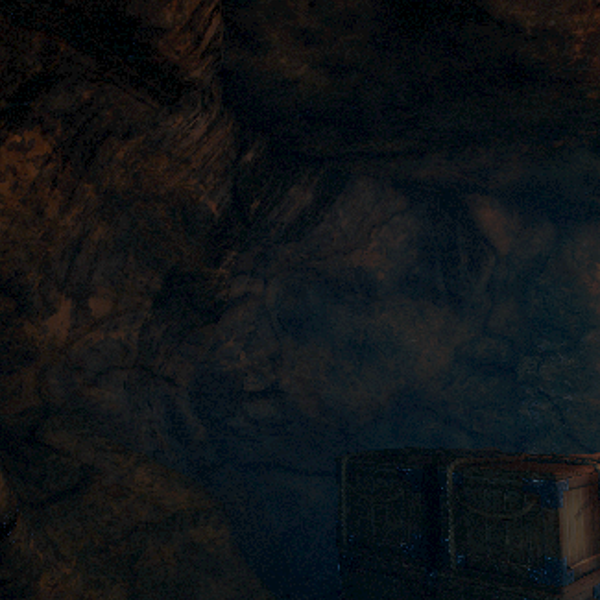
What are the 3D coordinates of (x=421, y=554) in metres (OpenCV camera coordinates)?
(1.05, 2.28, 5.33)

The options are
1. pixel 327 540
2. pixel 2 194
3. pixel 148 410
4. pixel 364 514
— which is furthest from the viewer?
pixel 327 540

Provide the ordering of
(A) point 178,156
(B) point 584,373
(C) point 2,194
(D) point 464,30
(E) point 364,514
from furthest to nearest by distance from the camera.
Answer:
(B) point 584,373 > (E) point 364,514 > (A) point 178,156 > (D) point 464,30 > (C) point 2,194

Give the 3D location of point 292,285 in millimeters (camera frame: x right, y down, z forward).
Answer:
(-173, -195, 8940)

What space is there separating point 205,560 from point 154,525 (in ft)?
1.83

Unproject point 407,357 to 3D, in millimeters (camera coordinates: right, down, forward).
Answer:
(1589, 926, 9525)

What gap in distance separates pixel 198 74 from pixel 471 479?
155 inches

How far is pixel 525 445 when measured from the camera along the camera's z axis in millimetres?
10165

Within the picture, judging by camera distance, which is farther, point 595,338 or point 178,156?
point 595,338

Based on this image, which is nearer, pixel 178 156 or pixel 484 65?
pixel 484 65

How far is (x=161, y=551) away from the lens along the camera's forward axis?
489 centimetres

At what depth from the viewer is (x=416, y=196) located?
342 inches

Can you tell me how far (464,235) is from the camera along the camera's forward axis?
30.3 feet

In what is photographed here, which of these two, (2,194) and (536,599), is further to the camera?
(536,599)

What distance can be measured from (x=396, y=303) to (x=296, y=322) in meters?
1.67

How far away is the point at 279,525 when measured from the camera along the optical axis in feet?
25.5

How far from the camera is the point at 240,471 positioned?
796 centimetres

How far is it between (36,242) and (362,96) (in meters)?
3.27

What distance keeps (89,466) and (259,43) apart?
12.7ft

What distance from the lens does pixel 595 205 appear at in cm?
849

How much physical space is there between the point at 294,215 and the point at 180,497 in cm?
384

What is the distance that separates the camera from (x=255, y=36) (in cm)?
490

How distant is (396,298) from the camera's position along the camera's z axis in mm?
9625
